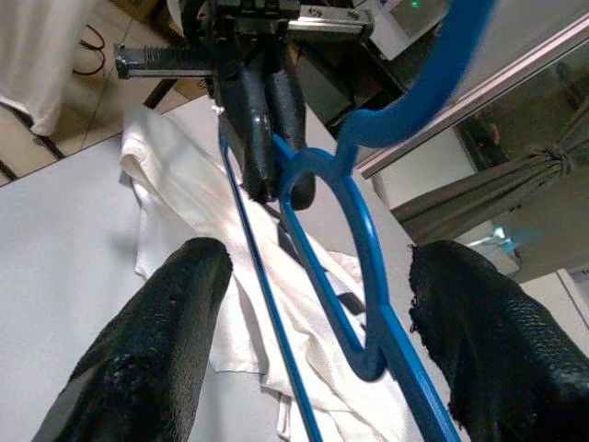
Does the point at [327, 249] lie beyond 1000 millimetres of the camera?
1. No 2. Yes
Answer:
1
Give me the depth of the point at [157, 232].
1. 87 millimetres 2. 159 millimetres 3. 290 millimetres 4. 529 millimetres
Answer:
3
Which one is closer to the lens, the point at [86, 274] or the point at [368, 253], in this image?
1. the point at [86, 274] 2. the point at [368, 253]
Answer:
2
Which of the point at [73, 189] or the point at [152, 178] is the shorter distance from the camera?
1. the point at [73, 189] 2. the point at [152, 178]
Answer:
1
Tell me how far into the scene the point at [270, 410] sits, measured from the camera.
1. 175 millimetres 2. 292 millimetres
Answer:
2
